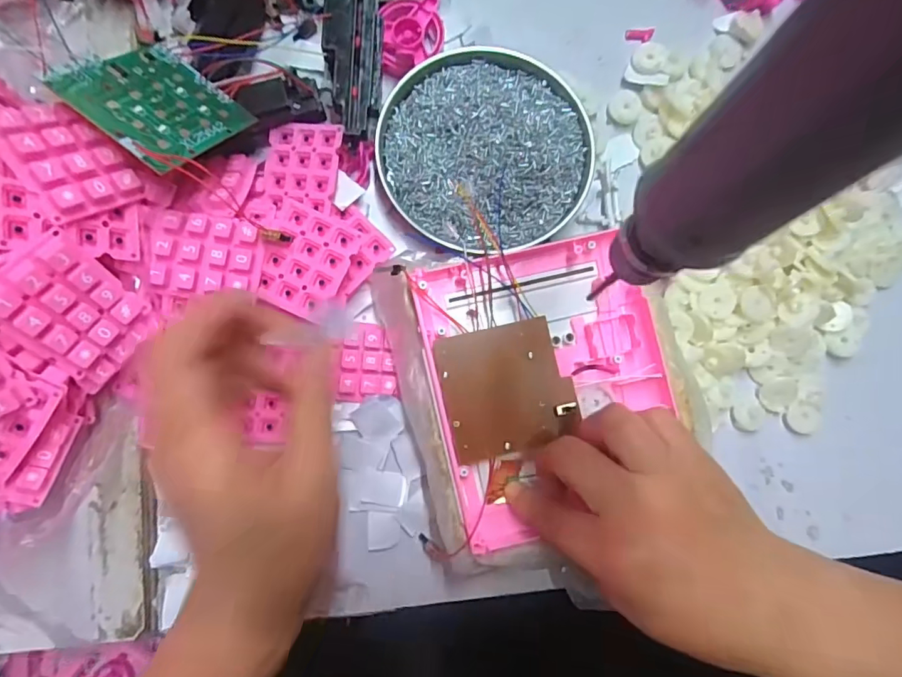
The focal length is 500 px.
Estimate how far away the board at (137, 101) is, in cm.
26.8
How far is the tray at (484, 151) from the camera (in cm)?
31.8
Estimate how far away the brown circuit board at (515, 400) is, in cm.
28.9
